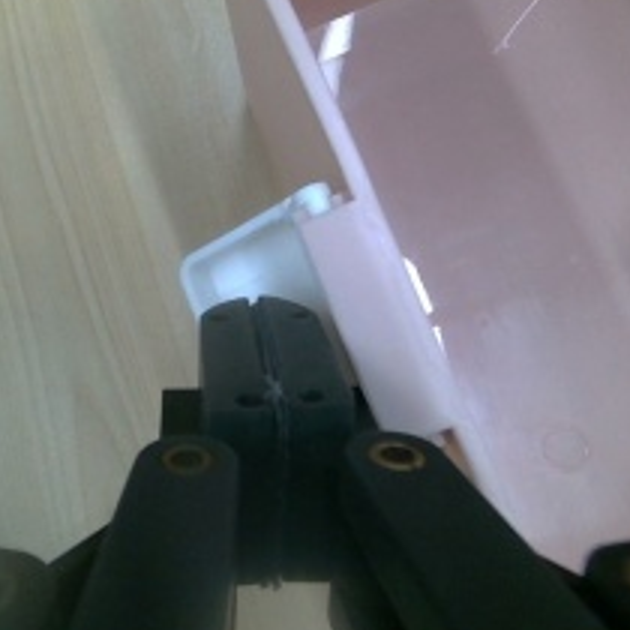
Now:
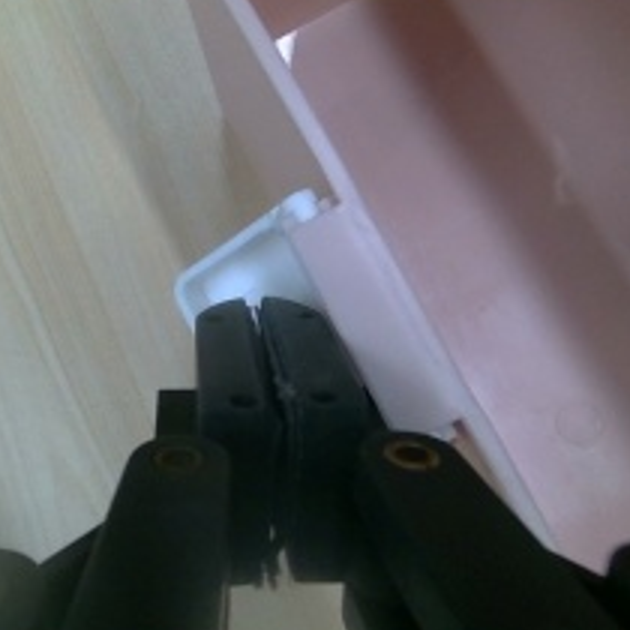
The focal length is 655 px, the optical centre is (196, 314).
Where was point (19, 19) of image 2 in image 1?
out of view
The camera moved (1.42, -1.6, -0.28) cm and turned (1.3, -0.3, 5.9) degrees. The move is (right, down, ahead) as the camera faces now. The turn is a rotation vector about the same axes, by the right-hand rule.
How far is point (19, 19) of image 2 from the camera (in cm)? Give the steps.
Same point in image 1: out of view, so can't triangulate
Estimated depth: about 24.2 cm
